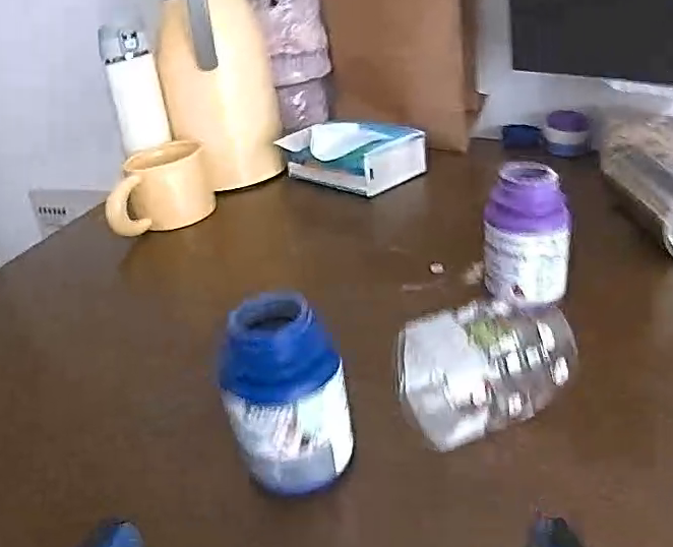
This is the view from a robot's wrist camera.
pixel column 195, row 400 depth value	40.7 centimeters
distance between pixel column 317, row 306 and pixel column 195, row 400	13.2 centimeters
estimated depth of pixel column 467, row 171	72.5 centimeters
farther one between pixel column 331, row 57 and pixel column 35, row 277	pixel column 331, row 57
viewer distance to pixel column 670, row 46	54.8 centimeters
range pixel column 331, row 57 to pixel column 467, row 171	28.1 centimeters
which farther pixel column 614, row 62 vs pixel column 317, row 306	pixel column 614, row 62
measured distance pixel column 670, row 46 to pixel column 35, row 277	71.4 centimeters
